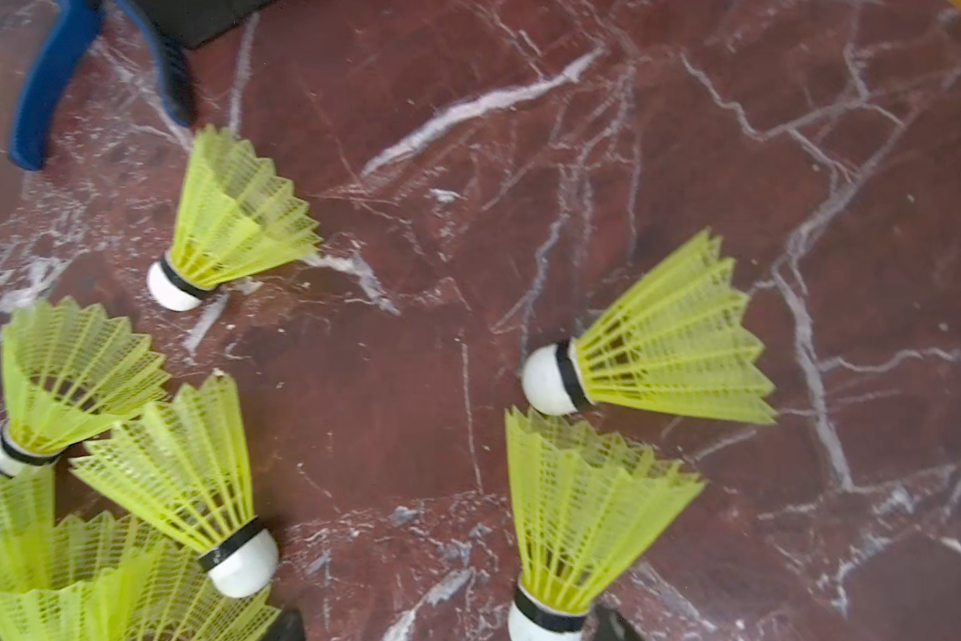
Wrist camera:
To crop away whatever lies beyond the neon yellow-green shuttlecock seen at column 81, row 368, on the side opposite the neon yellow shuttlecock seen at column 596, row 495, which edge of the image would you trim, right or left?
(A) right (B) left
(B) left
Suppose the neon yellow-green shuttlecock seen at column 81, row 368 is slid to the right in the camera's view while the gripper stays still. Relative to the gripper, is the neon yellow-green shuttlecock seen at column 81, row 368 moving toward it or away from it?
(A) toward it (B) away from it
(A) toward it
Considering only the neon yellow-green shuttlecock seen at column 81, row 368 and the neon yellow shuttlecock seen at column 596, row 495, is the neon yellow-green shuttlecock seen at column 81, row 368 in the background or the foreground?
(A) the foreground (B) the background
(B) the background
